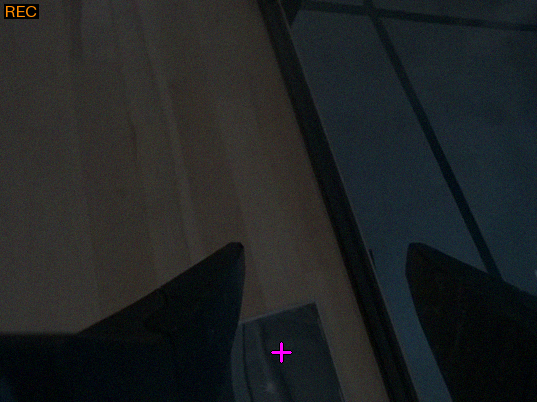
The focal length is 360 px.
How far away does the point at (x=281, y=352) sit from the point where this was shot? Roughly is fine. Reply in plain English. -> Around 34 centimetres.
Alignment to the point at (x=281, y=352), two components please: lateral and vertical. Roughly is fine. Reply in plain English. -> The move is 2 centimetres to the left and 20 centimetres down.
